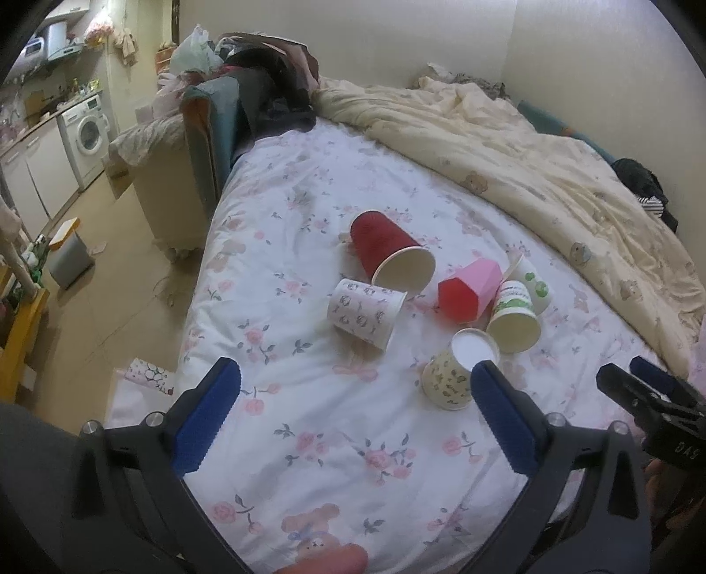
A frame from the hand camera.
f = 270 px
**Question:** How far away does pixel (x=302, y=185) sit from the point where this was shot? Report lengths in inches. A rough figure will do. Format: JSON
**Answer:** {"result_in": 20}

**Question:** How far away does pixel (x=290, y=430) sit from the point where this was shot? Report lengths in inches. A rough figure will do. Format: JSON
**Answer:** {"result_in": 8}

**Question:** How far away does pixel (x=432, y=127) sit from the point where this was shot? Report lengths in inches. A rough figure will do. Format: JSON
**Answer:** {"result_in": 26}

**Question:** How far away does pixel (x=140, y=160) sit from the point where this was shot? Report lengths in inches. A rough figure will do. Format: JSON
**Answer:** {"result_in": 21}

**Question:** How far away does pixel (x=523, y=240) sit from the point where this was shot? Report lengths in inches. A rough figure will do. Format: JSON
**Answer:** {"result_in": 18}

